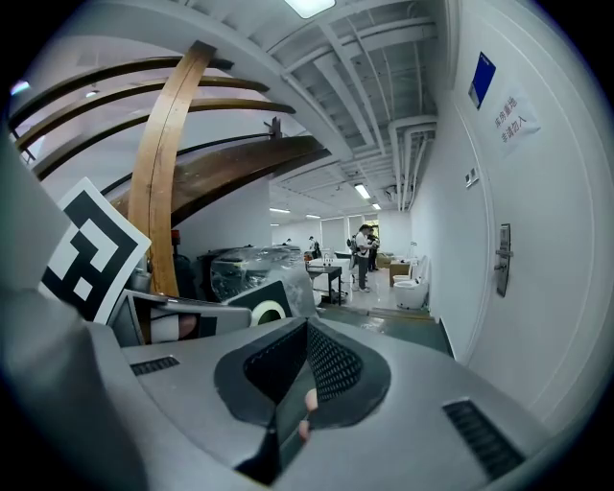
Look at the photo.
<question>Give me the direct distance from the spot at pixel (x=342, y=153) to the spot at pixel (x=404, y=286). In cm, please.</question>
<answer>249.2</answer>
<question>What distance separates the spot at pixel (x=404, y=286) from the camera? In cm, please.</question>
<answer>236.8</answer>
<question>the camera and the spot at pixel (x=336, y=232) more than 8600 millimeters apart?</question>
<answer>no</answer>
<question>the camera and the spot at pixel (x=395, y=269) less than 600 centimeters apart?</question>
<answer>yes</answer>
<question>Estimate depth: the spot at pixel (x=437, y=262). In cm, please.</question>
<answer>167.1</answer>
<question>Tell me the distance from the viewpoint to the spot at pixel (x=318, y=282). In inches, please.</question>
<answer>116.9</answer>
